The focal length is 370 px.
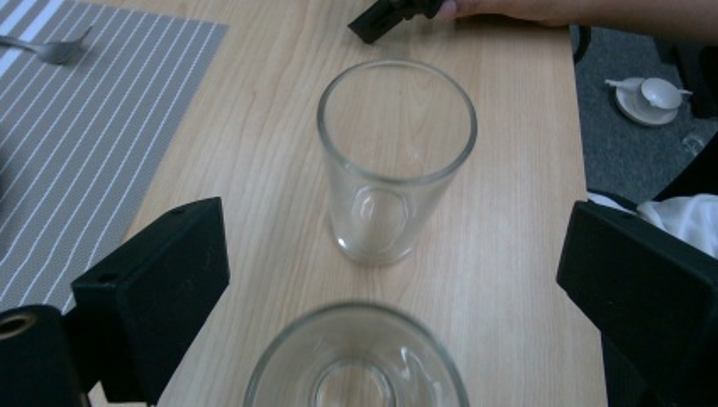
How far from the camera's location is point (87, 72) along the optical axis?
291 mm

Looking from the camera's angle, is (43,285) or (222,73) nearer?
(43,285)

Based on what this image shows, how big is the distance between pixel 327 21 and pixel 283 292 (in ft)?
0.792

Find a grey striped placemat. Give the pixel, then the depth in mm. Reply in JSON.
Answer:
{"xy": [77, 144], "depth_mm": 261}

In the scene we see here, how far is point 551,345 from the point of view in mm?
213

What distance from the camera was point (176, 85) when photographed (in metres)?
0.288

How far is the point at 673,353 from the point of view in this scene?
0.066m

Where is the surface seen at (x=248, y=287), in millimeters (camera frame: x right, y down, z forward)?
(-67, 51, 222)

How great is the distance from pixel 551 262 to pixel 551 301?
0.083 feet

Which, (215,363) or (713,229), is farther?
(713,229)

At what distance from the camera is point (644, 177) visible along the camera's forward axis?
0.957 metres

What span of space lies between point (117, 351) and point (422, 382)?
8.1 centimetres

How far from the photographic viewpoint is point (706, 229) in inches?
9.77

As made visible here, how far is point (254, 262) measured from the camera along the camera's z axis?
22.9 cm

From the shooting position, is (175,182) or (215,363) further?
(175,182)

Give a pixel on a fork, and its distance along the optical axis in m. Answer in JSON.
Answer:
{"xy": [51, 46], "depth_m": 0.290}

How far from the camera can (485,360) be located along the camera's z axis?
20.9 centimetres

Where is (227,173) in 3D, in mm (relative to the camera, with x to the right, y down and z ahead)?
(-92, -21, 256)

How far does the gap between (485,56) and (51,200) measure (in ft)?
1.124
